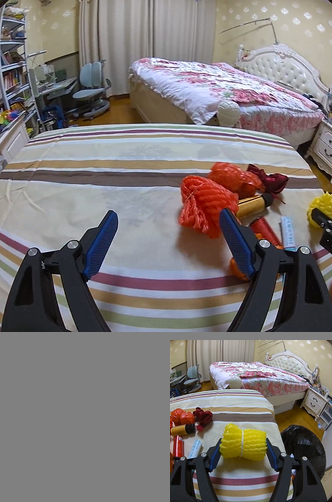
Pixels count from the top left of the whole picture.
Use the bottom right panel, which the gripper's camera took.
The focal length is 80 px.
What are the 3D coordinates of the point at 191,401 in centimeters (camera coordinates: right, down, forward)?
(-22.6, -7.5, 22.5)

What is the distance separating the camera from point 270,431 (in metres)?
0.17

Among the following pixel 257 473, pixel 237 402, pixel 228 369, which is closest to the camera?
pixel 257 473

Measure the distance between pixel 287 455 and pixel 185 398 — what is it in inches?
15.84

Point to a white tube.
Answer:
(195, 448)

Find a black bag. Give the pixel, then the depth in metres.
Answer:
(303,446), 0.281 metres

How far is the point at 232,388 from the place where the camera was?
477mm

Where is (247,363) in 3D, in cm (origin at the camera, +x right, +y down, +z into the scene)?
(-6.1, -159.9, 172.1)

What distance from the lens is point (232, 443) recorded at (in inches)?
3.59

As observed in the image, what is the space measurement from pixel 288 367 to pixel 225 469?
250.5cm

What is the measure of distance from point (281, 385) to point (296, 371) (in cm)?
146.4

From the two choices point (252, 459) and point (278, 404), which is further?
point (278, 404)

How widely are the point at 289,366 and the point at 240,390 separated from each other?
7.304 ft

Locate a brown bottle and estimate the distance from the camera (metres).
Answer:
(182, 429), 0.117 metres

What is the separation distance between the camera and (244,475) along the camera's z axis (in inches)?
3.91

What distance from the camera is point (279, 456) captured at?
0.08m

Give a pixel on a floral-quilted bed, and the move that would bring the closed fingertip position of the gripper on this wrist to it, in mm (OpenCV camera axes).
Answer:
[256, 375], offset (65, -425, 439)

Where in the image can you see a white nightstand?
(315,402)

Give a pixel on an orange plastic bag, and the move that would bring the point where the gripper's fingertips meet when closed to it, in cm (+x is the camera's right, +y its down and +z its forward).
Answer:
(182, 417), offset (-14.6, -4.4, -0.3)

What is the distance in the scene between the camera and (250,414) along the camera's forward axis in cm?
20.2

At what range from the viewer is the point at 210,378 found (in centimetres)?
168.6

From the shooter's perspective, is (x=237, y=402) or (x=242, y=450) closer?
(x=242, y=450)

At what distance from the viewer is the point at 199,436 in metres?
0.13
